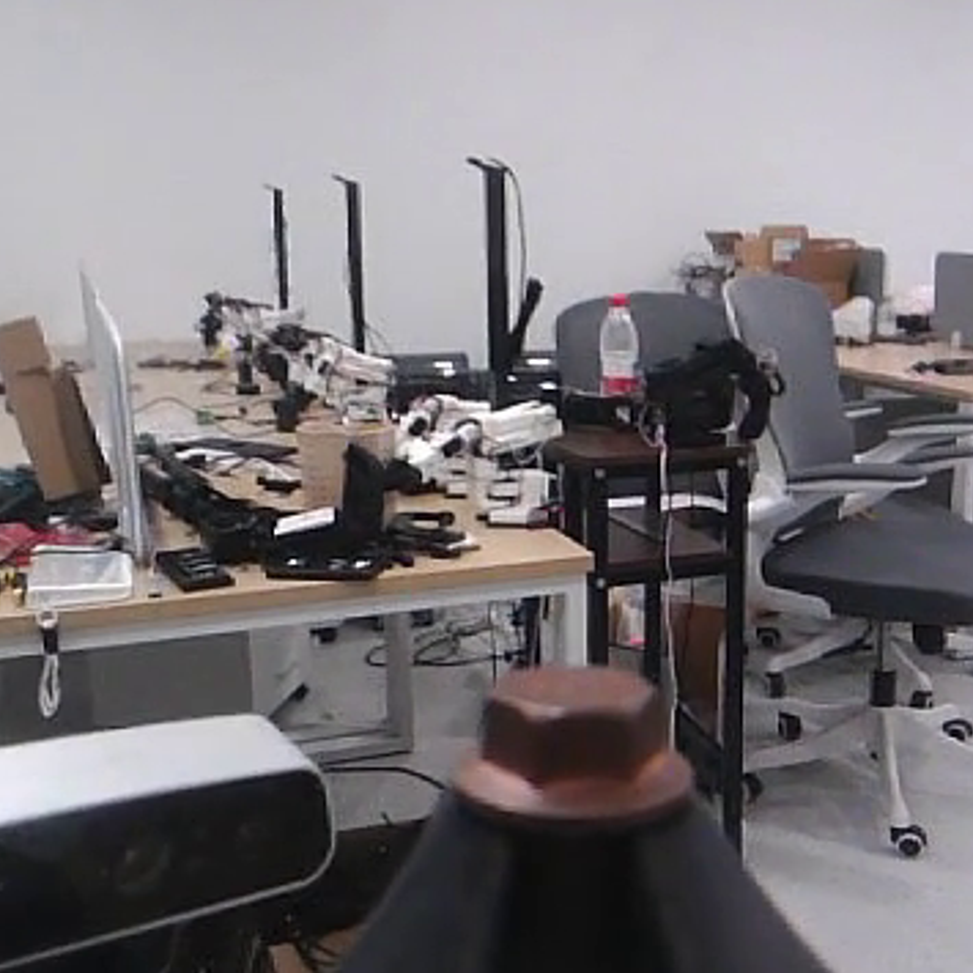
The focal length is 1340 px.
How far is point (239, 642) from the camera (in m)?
2.872
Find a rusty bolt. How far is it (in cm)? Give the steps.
Pixel: (574, 741)
Endpoints: (482, 740), (671, 747)
Apparent span = √((671 − 482)² + (747 − 740)²) = 189 px
Physical span ≈ 1.6 cm
Distance from the camera = focal length × physical span ÷ apparent span = 1340 × 1.6 ÷ 189 = 11.3 cm
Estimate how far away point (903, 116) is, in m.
4.381
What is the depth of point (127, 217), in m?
3.777
